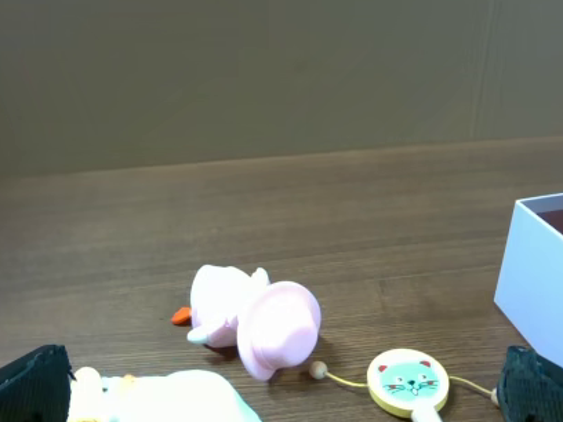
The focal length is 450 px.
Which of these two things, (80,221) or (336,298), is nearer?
(336,298)

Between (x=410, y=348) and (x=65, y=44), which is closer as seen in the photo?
(x=410, y=348)

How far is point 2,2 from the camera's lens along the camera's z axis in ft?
1.70

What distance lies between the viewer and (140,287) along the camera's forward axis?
0.40 metres

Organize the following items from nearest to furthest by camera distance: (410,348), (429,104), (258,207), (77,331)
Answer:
(410,348) → (77,331) → (258,207) → (429,104)

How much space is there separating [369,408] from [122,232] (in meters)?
0.32

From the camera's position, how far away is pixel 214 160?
62.8 cm

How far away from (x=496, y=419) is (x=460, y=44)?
0.45 meters

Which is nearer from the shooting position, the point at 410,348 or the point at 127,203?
the point at 410,348

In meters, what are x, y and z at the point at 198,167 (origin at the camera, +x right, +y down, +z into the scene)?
(-0.114, -0.059, 0.614)

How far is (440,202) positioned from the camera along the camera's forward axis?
19.06 inches

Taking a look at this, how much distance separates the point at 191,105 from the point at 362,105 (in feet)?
0.74

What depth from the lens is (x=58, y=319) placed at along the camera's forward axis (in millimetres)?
372

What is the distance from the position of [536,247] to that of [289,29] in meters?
0.39

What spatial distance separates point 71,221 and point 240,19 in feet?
1.01

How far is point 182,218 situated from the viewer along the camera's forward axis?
0.50m

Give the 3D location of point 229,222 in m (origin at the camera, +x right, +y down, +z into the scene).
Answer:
(-0.055, 0.012, 0.482)

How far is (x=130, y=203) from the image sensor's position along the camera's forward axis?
1.764 feet

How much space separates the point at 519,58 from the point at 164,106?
0.46 m

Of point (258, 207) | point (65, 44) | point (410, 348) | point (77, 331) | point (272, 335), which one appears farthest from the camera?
point (65, 44)

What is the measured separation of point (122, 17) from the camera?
53.0 cm

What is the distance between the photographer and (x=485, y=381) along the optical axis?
285 mm

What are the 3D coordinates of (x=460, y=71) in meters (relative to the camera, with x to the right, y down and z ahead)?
(0.230, -0.180, 0.571)
